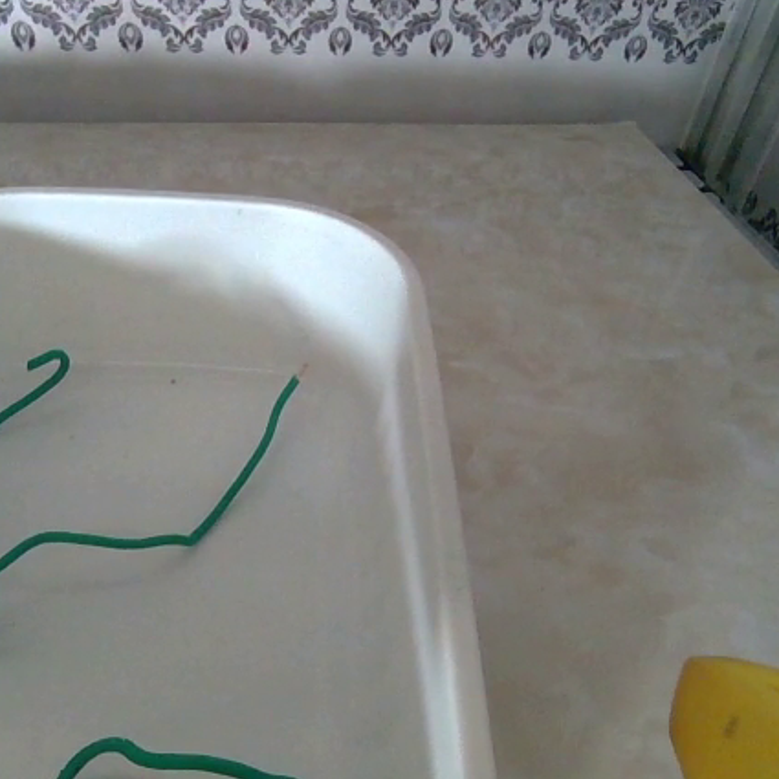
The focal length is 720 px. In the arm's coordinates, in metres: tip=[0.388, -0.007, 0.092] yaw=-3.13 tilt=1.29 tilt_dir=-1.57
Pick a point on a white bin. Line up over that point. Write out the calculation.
White bin: at (437, 526)
Spot straight below the gripper: below the image
Offset right in the image ≈ 0.024 m
Offset up in the image ≈ 0.044 m
Image right, in the arm's axes = (cos(yaw), sin(yaw)) = (cos(-3.13), sin(-3.13)) = (-1.000, -0.012)
Image up, in the arm's axes = (-sin(yaw), cos(yaw)) = (0.012, -1.000)
Move = offset right · image right + offset up · image up = 0.024 · (-1.000, -0.012) + 0.044 · (0.012, -1.000) = (-0.023, -0.044) m
Goal = tip + move = (0.388, -0.007) + (-0.023, -0.044) = (0.365, -0.051) m
Length of the move = √((-0.023)² + (-0.044)²) = 0.050 m
Lined up to begin with (within 0.02 m)? 0.050 ≥ 0.02, so no
